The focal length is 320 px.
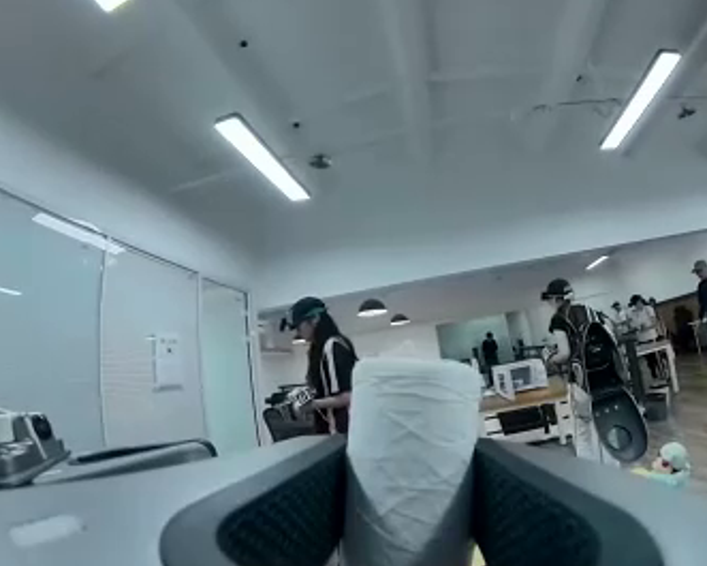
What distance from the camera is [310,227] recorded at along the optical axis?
4070 millimetres

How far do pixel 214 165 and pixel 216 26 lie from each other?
158.5cm

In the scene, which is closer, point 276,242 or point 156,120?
point 156,120

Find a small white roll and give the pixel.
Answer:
[413, 462]

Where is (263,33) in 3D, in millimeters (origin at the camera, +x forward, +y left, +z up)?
(2055, 732, 1835)

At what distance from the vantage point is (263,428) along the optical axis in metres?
3.691

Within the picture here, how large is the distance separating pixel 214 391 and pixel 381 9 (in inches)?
142.57

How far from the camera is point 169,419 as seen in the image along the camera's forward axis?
2472 mm

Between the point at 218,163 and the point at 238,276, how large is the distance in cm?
131.2

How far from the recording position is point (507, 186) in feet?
11.155

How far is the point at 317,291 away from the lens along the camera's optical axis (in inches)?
151.74

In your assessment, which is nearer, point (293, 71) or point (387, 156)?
point (293, 71)

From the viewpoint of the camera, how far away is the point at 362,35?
2118mm

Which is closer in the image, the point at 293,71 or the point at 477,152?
the point at 293,71

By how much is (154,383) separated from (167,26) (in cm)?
266.2

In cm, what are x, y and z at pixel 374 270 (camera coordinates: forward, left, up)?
(368.8, -24.1, 14.7)

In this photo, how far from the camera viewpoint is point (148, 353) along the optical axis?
244.0 cm

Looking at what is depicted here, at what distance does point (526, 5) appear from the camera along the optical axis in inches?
66.56
